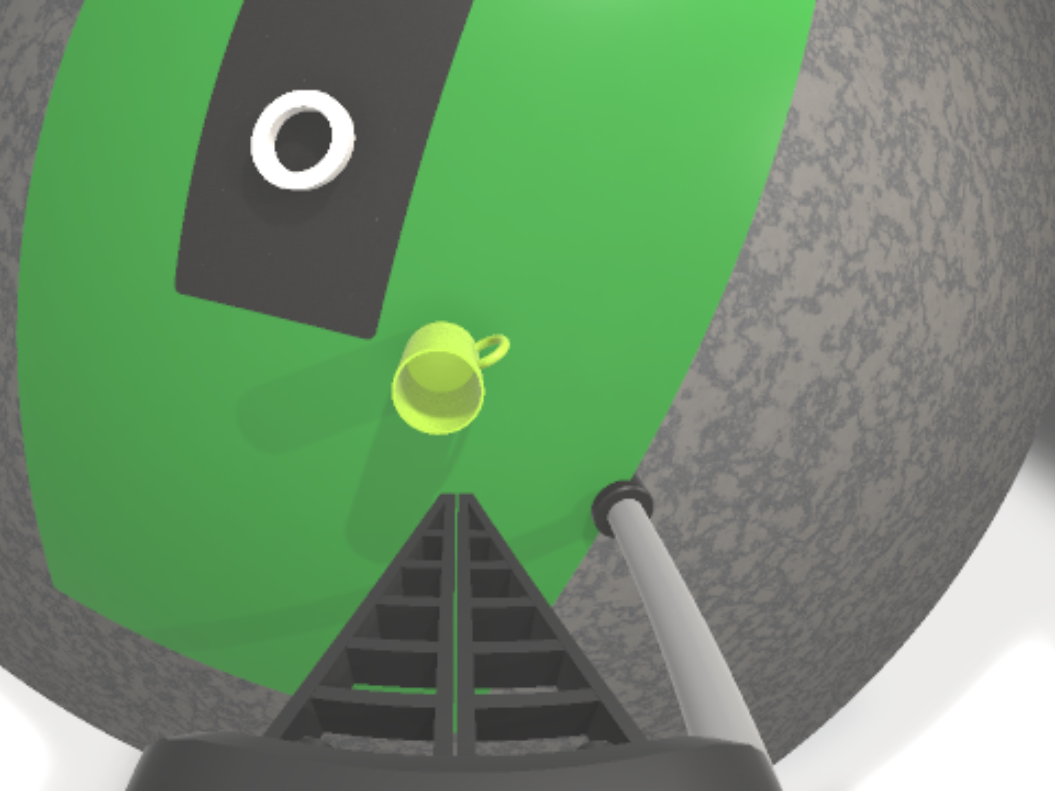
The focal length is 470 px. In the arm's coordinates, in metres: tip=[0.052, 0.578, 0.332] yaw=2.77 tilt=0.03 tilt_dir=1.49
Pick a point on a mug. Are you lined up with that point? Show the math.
Mug: at (442, 376)
Spot straight below the gripper: (456, 293)
Offset right in the picture ≈ -0.015 m
Offset up in the picture ≈ -0.098 m
Picture right, in the arm's axes = (cos(yaw), sin(yaw)) = (cos(2.77), sin(2.77)) = (-0.932, 0.363)
Picture up, in the arm's axes = (-sin(yaw), cos(yaw)) = (-0.363, -0.932)
Move = offset right × picture right + offset up × picture up = -0.015 × (-0.932, 0.363) + (-0.098) × (-0.363, -0.932) = (0.050, 0.086) m
Target = tip + move = (0.052, 0.578) + (0.050, 0.086) = (0.102, 0.664) m
Length of the move = √(0.050² + 0.086²) = 0.099 m
Lined up (within 0.02 m)? 0.099 ≥ 0.02, so no
